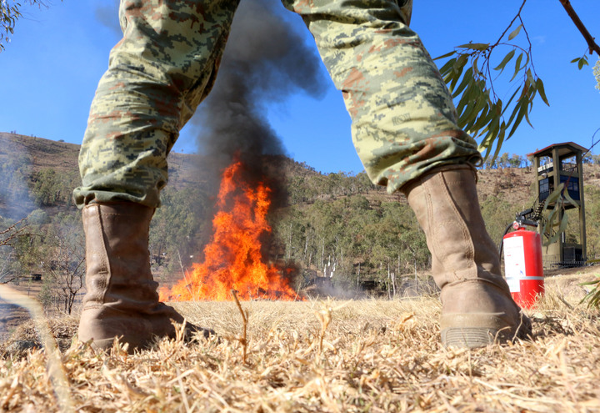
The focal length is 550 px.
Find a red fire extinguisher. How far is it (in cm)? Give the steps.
Position in the image: (523, 264)
Edges: (517, 215), (527, 308)
Size in pixels = √((527 - 517)² + (308 - 215)²) = 94 px
Actual size ≈ 48.6 cm
Depth = focal length · actual size / size in pixels = 550 · 48.6 / 94 = 284.4 cm
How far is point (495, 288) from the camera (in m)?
1.274
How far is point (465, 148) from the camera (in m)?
1.290
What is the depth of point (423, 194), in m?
1.307
